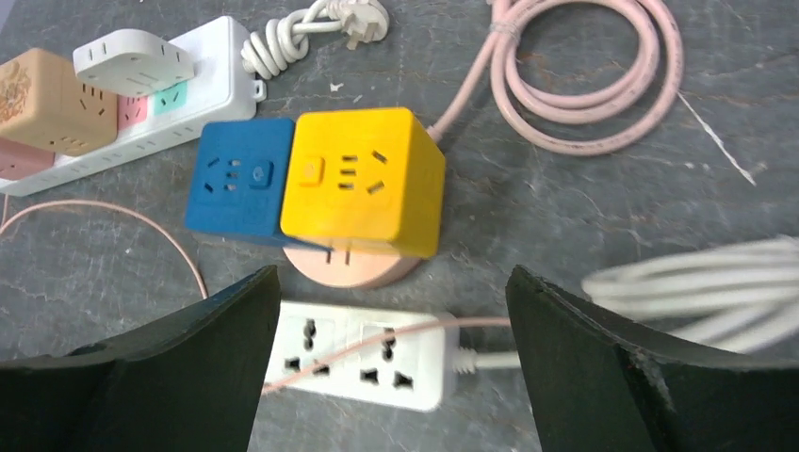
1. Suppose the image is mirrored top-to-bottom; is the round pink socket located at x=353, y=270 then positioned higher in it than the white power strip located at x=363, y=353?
no
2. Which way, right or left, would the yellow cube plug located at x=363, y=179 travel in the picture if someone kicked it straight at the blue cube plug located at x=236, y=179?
left
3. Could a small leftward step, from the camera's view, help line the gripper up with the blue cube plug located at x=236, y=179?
yes
